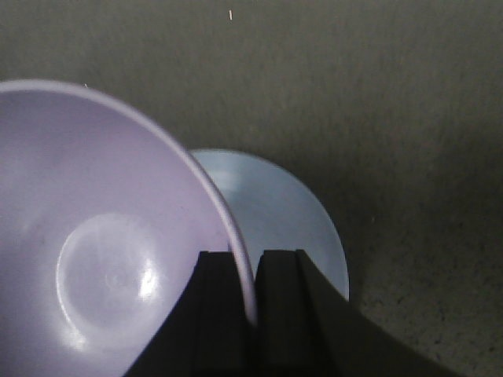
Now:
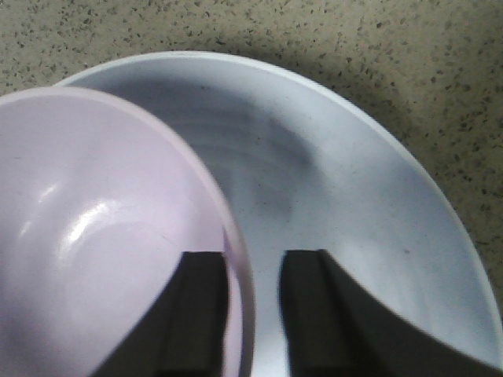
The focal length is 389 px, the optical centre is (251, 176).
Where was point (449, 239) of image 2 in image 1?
[328, 230]
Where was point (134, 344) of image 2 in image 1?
on the gripper
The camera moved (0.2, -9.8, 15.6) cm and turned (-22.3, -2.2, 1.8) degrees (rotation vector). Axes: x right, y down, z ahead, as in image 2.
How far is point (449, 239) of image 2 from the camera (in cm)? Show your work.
Match in image 1: (328, 230)
Lens distortion: small
Without the rotation = (328, 230) rotated by (22.3, 2.2, -1.8) degrees = (345, 73)
Parallax in y = 73 - 239 = -166 px
Pixels from centre = 73 - 176 = -103 px
Depth = (focal length * move down - pixels from centre * move ahead) / parallax = (389 * (-9.8) - (-103) * 15.6) / (-166) = (-3812.2 - (-1606.8)) / (-166) = -2205.4 / (-166) = 13.3 cm
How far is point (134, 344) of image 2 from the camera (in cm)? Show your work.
Match in image 1: it moves with the camera, so can't triangulate
Depth ~ 7.2 cm
